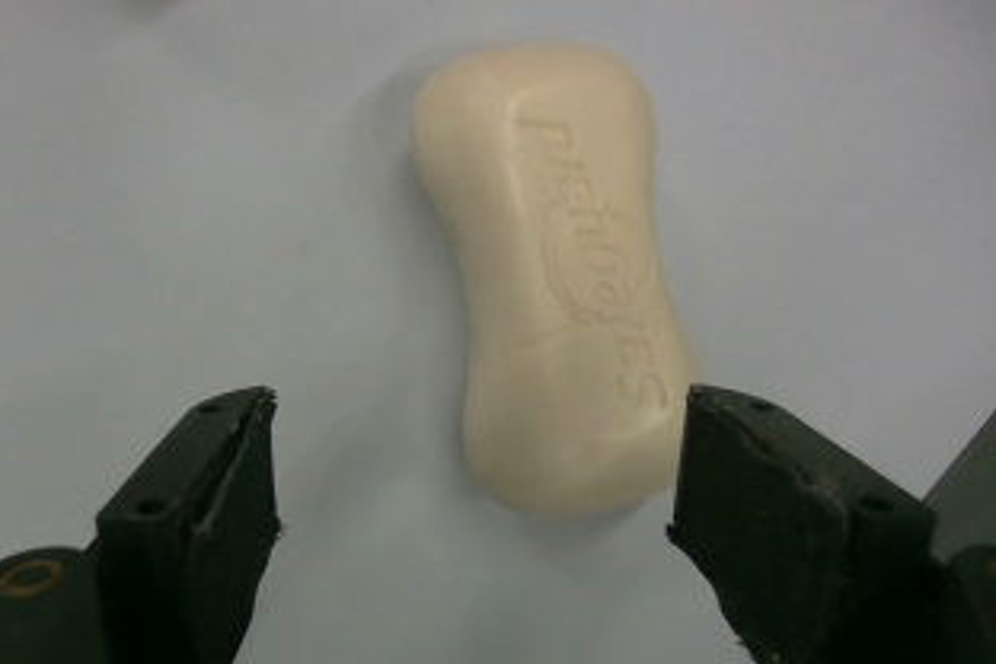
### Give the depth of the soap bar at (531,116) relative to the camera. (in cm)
13.4 cm

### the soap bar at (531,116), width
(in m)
0.038 m

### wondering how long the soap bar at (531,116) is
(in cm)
9.2 cm

